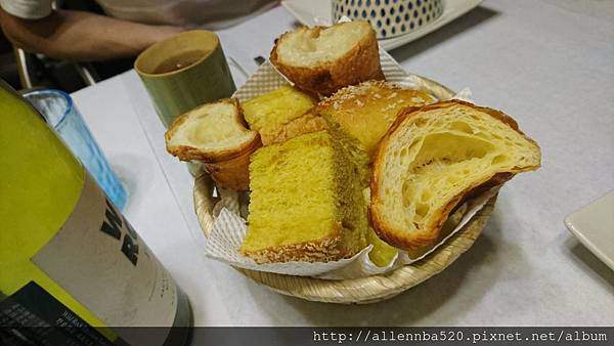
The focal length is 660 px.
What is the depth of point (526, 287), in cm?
48.7
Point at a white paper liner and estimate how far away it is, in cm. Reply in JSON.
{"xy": [330, 270], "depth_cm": 44.8}
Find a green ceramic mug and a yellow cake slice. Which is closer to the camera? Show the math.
Green ceramic mug: at (184, 73), depth ~ 61.7 cm
Yellow cake slice: at (304, 202), depth ~ 45.8 cm
Comparison: 45.8 < 61.7
Closer to the camera: yellow cake slice
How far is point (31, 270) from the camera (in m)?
0.38
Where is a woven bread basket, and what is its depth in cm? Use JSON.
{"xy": [355, 285], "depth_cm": 43.5}
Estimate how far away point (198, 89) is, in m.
0.64
